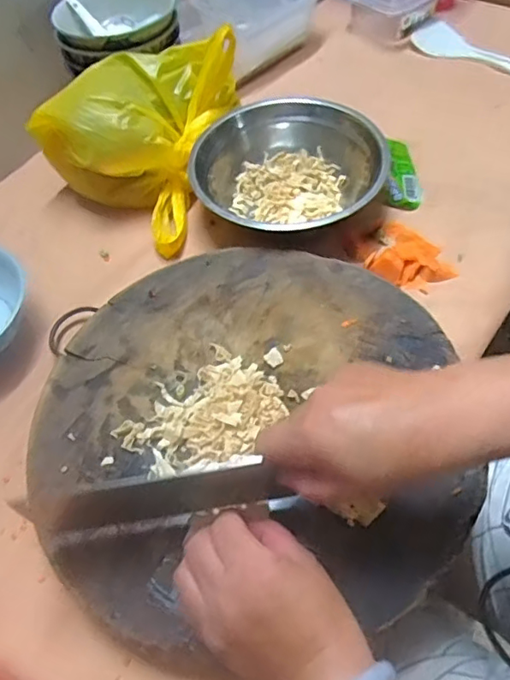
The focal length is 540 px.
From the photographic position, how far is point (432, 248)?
0.569 metres

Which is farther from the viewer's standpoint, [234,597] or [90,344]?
[90,344]

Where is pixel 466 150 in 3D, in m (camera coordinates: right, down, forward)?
(0.257, -0.230, 0.657)

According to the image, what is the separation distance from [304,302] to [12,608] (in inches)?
13.66

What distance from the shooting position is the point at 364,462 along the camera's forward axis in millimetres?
286

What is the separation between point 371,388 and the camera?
1.013ft

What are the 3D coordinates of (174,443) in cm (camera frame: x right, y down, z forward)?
(-6.5, 8.3, 43.4)

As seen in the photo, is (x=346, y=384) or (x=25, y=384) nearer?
(x=346, y=384)

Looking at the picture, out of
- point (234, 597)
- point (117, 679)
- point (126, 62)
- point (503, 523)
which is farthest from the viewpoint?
point (126, 62)

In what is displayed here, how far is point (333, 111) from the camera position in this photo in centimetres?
61.8

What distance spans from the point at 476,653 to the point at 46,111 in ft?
2.136

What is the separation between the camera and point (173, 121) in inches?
25.11

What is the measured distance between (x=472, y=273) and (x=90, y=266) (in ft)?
1.381

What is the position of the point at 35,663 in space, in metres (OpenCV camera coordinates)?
(-0.159, 0.235, 0.393)

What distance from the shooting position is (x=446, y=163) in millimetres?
642

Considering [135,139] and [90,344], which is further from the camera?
[135,139]

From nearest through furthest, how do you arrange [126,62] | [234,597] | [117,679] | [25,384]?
[234,597]
[117,679]
[25,384]
[126,62]

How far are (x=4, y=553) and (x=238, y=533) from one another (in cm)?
23.0

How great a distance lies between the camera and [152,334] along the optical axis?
1.640ft

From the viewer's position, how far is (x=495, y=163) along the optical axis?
2.096ft

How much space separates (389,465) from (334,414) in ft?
0.130

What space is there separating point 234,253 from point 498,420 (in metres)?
0.333

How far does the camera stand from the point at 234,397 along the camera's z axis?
0.437 metres
